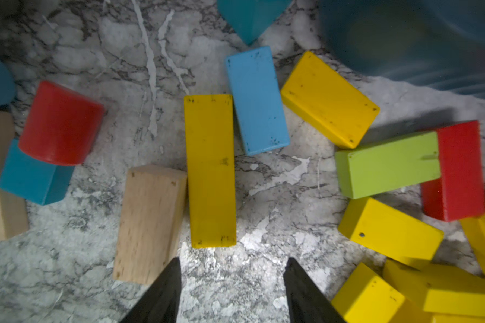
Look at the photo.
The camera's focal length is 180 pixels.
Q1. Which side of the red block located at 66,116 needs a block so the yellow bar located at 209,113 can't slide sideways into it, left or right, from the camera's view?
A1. right

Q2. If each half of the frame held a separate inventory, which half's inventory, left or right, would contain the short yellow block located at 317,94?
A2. right

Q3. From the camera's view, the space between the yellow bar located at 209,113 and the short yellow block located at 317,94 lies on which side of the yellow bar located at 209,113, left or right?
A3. right

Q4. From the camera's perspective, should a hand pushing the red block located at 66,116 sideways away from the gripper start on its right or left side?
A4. right

